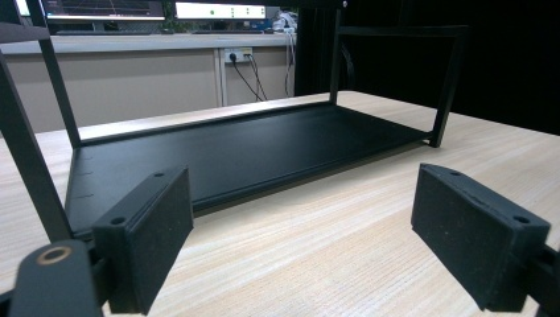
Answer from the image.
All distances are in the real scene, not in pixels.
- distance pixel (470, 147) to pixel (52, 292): 0.484 meters.
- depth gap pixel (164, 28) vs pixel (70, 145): 1.219 meters.
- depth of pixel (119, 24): 1.506 meters.
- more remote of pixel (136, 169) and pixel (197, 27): Pixel (197, 27).
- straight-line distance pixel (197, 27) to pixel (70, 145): 1.516 meters.
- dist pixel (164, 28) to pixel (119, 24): 0.224 meters.
